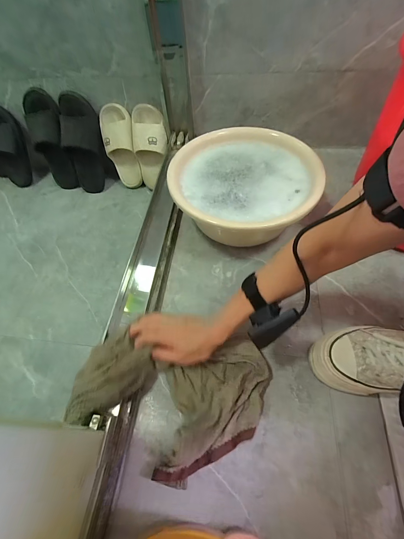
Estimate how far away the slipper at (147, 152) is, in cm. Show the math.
Edge pixels: (148, 104), (152, 190)
True size across the line of sight ≈ 24.7 cm
Apparent size = √((152 - 148)² + (190 - 104)²) = 86 px
Focal length ≈ 260 px
Distance from the camera = focal length × true size / apparent size = 260 × 24.7 / 86 = 74.7 cm
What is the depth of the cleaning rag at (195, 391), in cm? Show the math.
Edge pixels: (66, 408), (263, 406)
True size across the line of sight ≈ 29.2 cm
Apparent size = √((263 - 66)² + (408 - 406)²) = 197 px
Distance from the camera = focal length × true size / apparent size = 260 × 29.2 / 197 = 38.5 cm
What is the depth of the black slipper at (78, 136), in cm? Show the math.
Edge pixels: (72, 92), (90, 193)
True size across the line of sight ≈ 29.7 cm
Apparent size = √((90 - 72)² + (193 - 92)²) = 103 px
Distance from the camera = focal length × true size / apparent size = 260 × 29.7 / 103 = 75.0 cm
